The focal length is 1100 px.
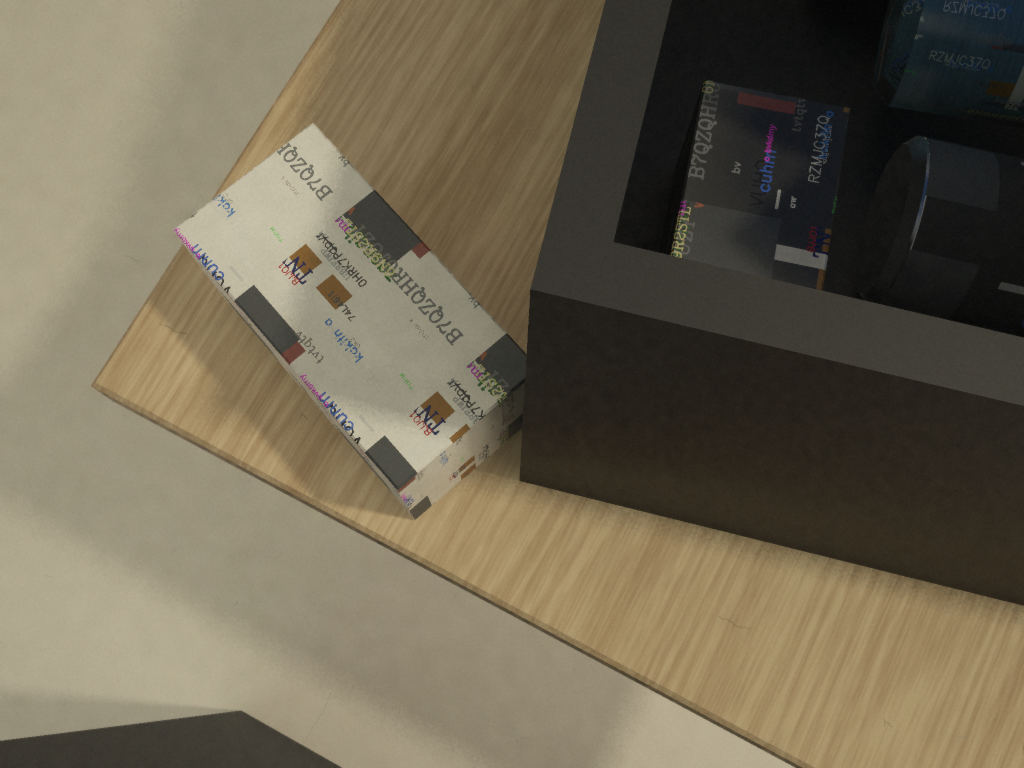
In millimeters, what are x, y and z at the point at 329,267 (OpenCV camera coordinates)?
(-62, -40, 376)

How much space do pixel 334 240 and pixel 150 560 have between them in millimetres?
797

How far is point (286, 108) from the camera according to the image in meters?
0.471

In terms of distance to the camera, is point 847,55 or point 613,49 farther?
point 847,55

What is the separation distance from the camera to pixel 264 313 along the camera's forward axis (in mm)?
371

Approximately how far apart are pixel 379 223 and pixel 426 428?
0.245 ft

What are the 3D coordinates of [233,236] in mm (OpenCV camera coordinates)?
(-96, -51, 378)

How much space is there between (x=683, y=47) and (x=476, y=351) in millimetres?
193

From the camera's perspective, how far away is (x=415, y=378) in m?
0.366

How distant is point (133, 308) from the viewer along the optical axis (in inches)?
45.34

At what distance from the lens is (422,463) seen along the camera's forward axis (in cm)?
35.8

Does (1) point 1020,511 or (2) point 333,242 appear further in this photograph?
(2) point 333,242

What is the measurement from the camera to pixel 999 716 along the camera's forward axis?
0.407 m

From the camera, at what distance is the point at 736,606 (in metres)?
0.417

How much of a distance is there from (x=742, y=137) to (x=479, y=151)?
0.124m

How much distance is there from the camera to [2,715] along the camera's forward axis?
1046 mm

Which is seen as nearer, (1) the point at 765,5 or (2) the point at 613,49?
(2) the point at 613,49

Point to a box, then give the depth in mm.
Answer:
(362,317), 371 mm
